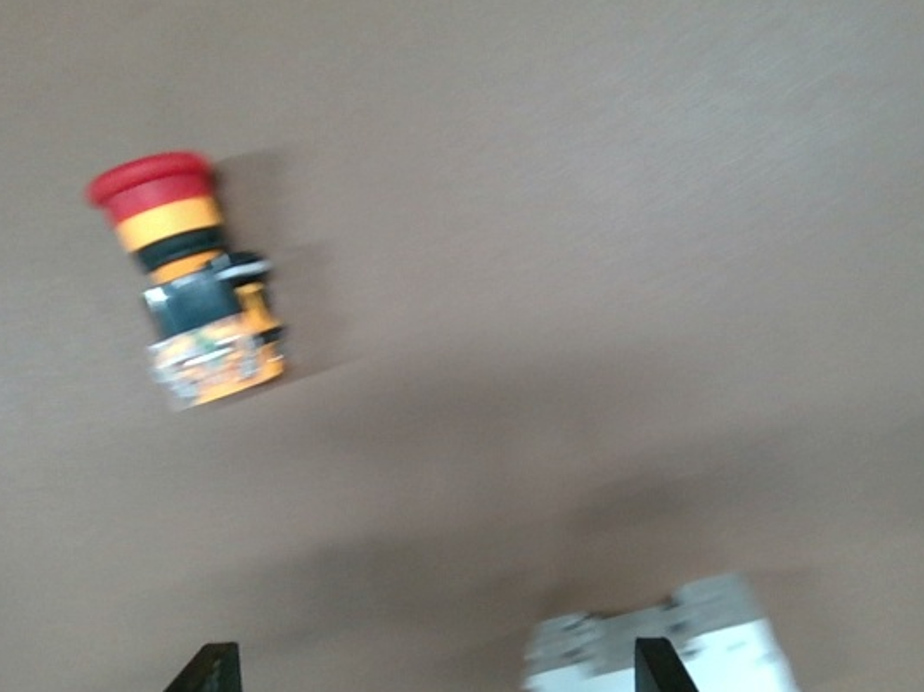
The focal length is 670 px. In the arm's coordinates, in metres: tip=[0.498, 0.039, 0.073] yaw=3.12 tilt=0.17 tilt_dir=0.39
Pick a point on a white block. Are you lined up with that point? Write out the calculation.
White block: pixel (744, 672)
Going straight down, the gripper lands at: (483, 530)
Error right in the picture ≈ 0.086 m
Error up in the picture ≈ -0.030 m
Picture right, in the arm's axes = (cos(yaw), sin(yaw)) = (cos(3.12), sin(3.12)) = (-1.000, 0.022)
Picture up, in the arm's axes = (-sin(yaw), cos(yaw)) = (-0.022, -1.000)
Move = error right · picture right + error up · picture up = 0.086 · (-1.000, 0.022) + (-0.030) · (-0.022, -1.000) = (-0.085, 0.032) m
New position = tip + move = (0.498, 0.039) + (-0.085, 0.032) = (0.413, 0.071) m
Length of the move = √((-0.085)² + 0.032²) = 0.091 m
Lined up (within 0.02 m)? 0.091 ≥ 0.02, so no
